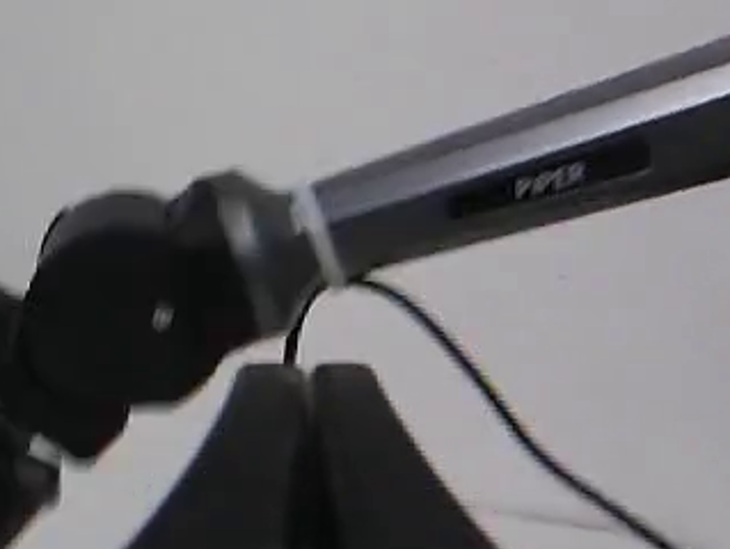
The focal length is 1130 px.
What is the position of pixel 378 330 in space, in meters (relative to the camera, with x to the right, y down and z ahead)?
(0.009, 0.039, 0.804)

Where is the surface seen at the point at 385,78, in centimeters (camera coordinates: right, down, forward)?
(1.4, -12.6, 72.5)

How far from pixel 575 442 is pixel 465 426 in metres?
0.075

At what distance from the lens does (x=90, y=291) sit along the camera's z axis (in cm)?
34.3

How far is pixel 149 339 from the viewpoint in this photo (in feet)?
1.152

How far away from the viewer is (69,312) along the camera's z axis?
0.343m

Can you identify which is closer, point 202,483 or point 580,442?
point 202,483

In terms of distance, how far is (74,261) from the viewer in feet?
1.114

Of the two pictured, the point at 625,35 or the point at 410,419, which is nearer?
the point at 625,35

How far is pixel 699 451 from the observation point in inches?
30.60

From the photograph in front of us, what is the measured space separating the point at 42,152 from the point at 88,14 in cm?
11.3

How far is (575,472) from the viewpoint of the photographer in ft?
2.613

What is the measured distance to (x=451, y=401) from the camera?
814mm

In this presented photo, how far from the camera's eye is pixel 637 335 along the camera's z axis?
75.3cm

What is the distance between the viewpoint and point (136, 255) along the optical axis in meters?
0.343

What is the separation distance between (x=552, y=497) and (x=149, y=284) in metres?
0.535

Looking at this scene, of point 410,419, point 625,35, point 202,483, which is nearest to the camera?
point 202,483

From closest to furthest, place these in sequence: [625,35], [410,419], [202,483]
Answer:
1. [202,483]
2. [625,35]
3. [410,419]

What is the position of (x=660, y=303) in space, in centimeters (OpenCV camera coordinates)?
(18.5, 1.6, 74.0)

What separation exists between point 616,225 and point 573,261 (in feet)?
0.123

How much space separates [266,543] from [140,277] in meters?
0.269

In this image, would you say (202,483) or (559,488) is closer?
(202,483)
